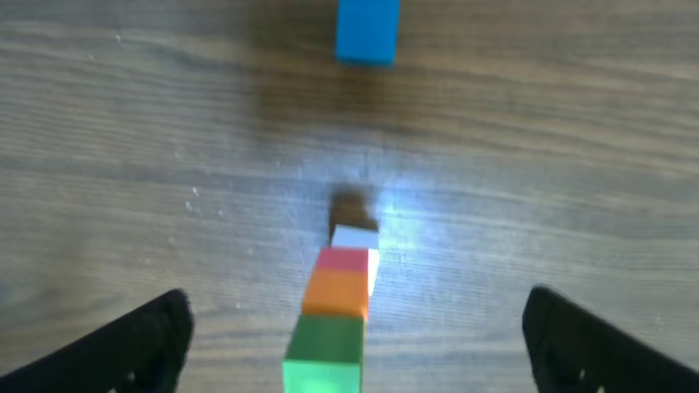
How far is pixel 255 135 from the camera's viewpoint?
0.660ft

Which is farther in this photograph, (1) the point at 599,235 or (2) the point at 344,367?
(1) the point at 599,235

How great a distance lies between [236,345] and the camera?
24.6 cm

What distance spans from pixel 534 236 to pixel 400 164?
8.9 centimetres

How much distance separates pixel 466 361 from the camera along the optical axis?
236mm

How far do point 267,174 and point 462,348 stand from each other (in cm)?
16.8

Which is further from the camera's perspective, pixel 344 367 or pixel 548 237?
pixel 548 237

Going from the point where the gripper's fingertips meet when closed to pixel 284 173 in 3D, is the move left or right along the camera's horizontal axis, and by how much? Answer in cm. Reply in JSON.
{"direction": "left", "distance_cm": 3.7}

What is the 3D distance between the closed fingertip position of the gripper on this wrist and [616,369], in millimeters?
60

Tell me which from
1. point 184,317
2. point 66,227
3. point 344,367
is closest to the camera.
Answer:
point 184,317

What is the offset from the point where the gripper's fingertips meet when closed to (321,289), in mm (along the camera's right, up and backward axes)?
(-11, -7, -51)

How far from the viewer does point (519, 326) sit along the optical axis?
0.304ft

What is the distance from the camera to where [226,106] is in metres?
0.20

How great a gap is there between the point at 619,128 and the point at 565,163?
32mm

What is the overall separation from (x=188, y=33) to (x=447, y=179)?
161 mm

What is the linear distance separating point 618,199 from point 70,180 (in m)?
0.32

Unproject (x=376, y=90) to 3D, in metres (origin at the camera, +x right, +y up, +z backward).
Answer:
(0.015, 0.058, -0.189)

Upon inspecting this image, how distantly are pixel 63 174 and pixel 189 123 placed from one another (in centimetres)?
8.9

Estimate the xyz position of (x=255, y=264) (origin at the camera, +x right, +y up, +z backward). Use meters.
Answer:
(-0.059, -0.041, -0.226)

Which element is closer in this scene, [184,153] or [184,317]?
[184,317]

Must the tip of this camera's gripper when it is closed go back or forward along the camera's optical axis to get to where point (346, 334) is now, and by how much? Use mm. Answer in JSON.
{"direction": "forward", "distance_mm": 30}

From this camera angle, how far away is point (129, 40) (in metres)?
0.19

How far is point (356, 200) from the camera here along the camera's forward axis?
0.21m

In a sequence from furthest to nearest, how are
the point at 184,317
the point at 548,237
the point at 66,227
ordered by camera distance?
1. the point at 66,227
2. the point at 548,237
3. the point at 184,317

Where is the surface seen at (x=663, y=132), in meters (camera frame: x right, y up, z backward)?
(0.168, 0.036, -0.189)

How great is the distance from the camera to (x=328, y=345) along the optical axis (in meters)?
0.12

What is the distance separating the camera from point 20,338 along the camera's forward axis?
0.26 meters
